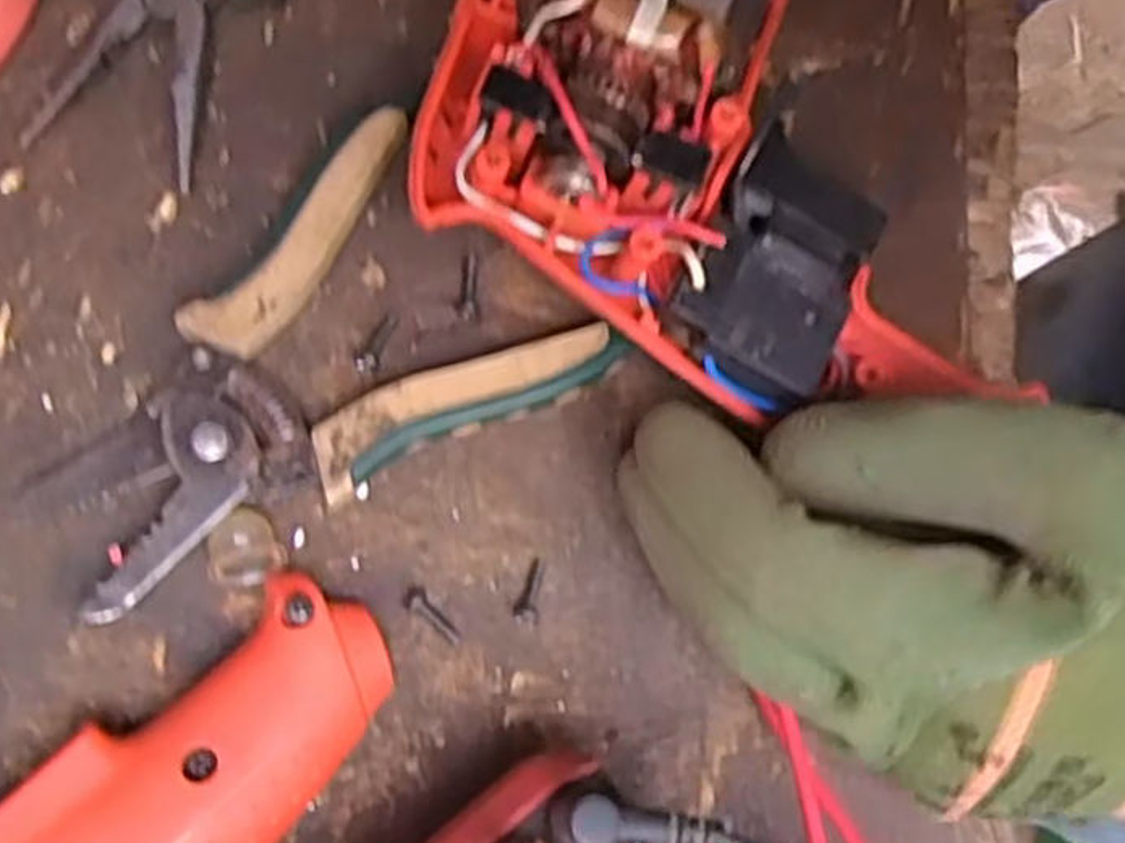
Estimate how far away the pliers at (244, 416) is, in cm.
31.1
